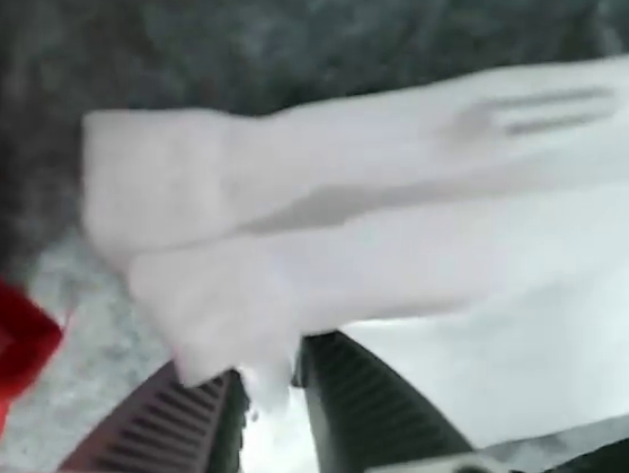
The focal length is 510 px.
(1) Can you tell if the spot at pixel 282,154 is closer to the camera than the spot at pixel 152,412? Write 1 for yes and 0 for no.
Solution: 0
(2) depth from camera for the spot at pixel 154,386
Solution: ~9.7 centimetres
(3) Where along the depth axis is the spot at pixel 130,469, counting from the camera?
Solution: ~7.9 centimetres
